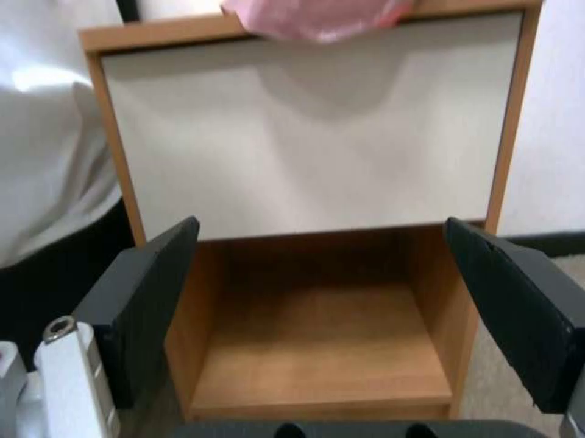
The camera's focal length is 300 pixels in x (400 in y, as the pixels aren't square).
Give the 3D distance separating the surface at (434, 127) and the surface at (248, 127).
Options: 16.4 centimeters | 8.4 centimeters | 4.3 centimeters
16.4 centimeters
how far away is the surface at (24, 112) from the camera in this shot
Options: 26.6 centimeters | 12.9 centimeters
26.6 centimeters
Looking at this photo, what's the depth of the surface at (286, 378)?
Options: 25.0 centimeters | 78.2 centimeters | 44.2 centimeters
44.2 centimeters
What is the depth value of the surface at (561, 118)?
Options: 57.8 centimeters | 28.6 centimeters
57.8 centimeters
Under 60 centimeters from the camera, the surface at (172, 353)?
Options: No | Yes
Yes
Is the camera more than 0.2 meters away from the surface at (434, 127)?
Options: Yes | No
Yes
